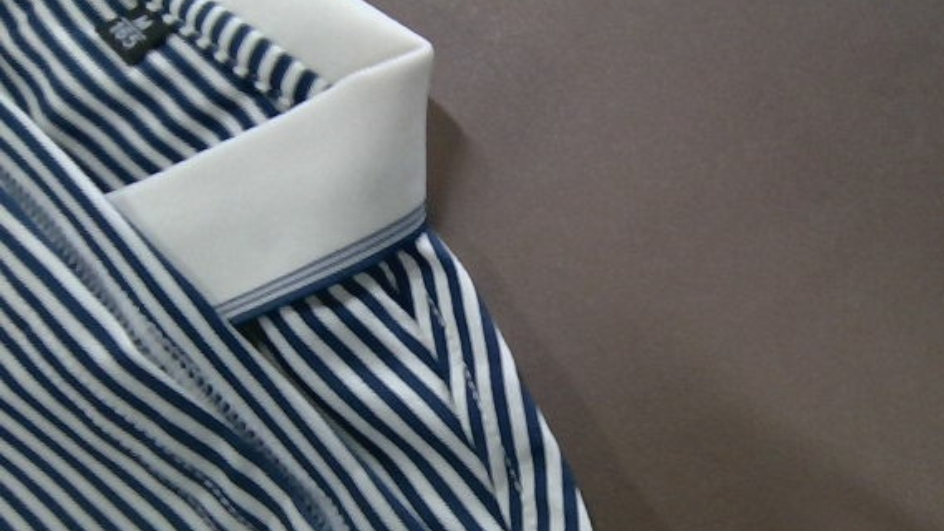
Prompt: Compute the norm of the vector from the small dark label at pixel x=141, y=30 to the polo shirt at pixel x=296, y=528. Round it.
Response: That's roughly 13cm.

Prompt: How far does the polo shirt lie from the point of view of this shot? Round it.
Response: Roughly 17cm.

